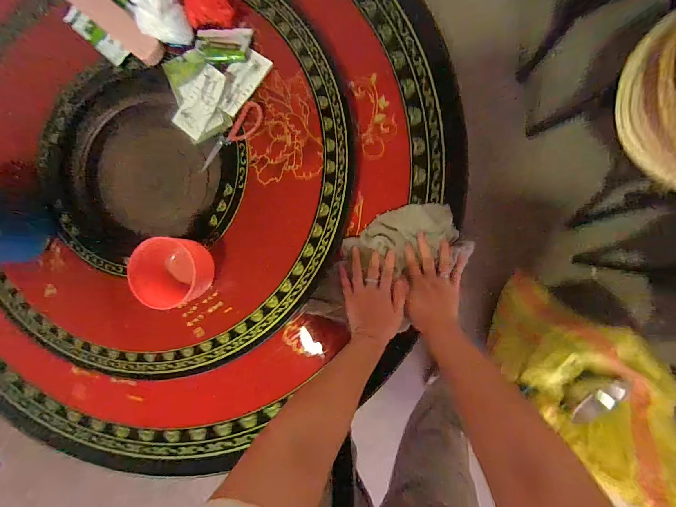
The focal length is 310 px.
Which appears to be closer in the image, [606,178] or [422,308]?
[422,308]

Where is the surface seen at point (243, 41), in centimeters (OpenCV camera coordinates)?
(-15.4, -34.6, 50.2)

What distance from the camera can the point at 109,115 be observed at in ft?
2.016

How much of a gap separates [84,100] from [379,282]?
0.643 meters

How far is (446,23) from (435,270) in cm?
122.4

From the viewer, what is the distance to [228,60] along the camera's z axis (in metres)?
0.502

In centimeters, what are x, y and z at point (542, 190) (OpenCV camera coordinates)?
(80.4, -24.8, 120.9)

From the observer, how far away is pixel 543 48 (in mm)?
1045

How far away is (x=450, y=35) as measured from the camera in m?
1.253

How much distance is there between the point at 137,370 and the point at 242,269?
26.4 cm

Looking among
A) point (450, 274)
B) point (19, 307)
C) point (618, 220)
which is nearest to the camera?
point (450, 274)

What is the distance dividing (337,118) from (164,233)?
1.523 feet

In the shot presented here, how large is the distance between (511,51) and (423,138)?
93.6cm

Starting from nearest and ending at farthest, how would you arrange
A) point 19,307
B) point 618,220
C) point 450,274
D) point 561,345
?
point 450,274
point 19,307
point 561,345
point 618,220

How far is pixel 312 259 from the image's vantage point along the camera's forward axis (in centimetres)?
52.6

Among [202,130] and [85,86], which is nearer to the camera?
[202,130]

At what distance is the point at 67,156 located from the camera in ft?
1.927

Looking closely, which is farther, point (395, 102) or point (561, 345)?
point (561, 345)

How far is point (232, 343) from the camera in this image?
54.7 cm

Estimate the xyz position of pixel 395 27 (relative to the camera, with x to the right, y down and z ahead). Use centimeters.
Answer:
(10.1, -39.6, 53.5)

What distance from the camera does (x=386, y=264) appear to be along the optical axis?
1.702 ft

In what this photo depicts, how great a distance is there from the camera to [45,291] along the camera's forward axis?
585 millimetres

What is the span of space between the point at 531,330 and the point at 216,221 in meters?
0.943
